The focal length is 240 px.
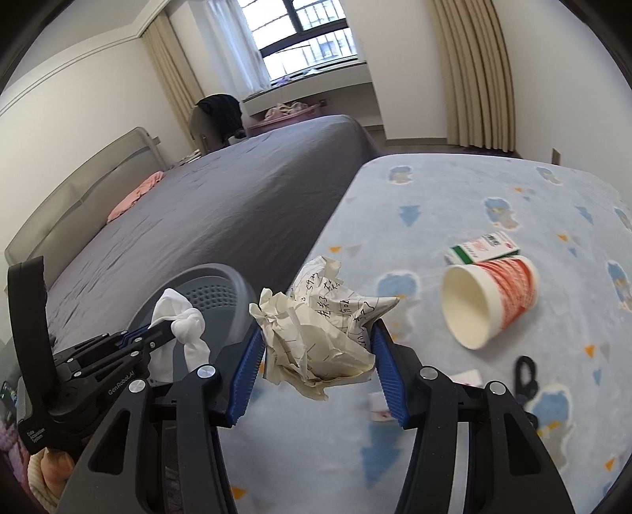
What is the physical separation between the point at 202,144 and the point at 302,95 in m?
1.039

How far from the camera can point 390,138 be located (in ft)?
5.666

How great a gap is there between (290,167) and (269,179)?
90 mm

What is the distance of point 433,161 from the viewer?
435 mm

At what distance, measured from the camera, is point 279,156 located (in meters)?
0.680

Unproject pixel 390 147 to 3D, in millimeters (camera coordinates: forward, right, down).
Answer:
(1729, 586, -991)

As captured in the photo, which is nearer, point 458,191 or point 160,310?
point 160,310

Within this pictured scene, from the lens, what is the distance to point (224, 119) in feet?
5.282

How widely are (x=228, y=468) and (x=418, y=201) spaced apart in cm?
41.9

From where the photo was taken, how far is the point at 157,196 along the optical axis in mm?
1096

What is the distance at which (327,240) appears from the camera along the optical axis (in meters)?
0.341

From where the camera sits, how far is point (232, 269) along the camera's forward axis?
0.333m

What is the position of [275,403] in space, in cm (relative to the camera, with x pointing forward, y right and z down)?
(19.4, -3.8, 12.1)

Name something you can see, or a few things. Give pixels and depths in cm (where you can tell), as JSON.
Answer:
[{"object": "black clip", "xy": [525, 373]}, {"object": "paper cup", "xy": [490, 305], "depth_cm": 13.5}, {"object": "small green-and-white box", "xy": [483, 246], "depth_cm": 21.3}, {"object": "blue patterned table", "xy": [434, 189], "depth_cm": 35.9}, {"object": "crumpled written paper ball", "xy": [316, 340], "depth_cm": 9.7}]

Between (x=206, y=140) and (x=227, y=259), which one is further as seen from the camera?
(x=206, y=140)

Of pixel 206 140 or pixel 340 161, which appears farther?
pixel 206 140

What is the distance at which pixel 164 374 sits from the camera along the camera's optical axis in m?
0.171

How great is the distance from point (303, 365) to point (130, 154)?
2597 millimetres
